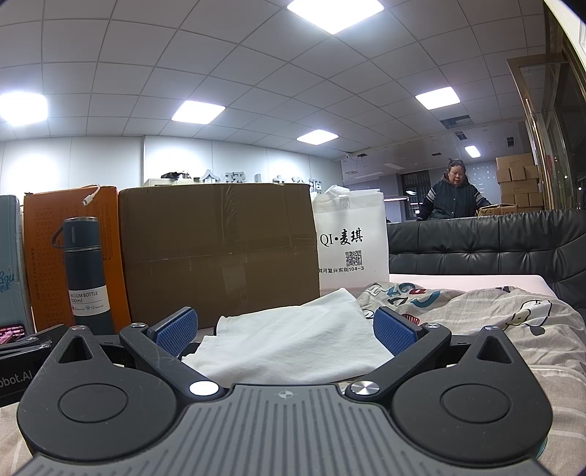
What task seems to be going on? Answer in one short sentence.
The gripper seems to be about to handle or fold the white cloth on the patterned sheet.

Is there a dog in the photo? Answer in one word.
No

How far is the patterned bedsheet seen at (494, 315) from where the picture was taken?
Approximately 0.26 m.

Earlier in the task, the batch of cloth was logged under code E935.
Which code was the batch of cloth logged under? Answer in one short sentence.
The batch of cloth was logged under code E935.

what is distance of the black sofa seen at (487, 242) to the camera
Approximately 1.19 m.

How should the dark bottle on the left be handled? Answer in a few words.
Grip its body, keep it upright.

